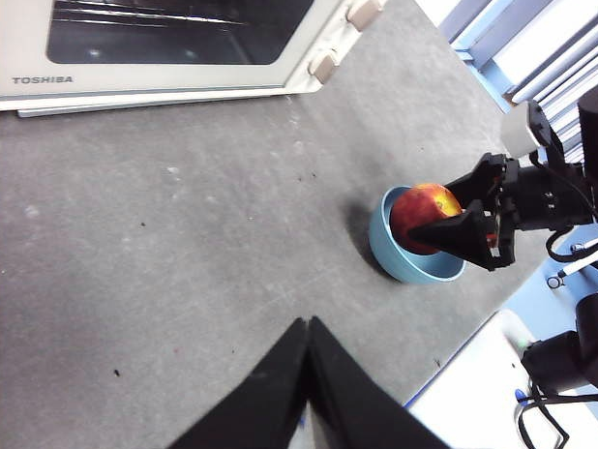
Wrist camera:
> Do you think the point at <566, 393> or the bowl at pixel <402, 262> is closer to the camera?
bowl at pixel <402, 262>
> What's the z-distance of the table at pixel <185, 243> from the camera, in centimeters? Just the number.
38.7
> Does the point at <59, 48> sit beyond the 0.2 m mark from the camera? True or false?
true
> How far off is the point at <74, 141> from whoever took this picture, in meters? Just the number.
0.381
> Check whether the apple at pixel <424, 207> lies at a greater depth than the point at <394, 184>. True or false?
false
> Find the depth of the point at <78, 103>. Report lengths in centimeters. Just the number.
36.8
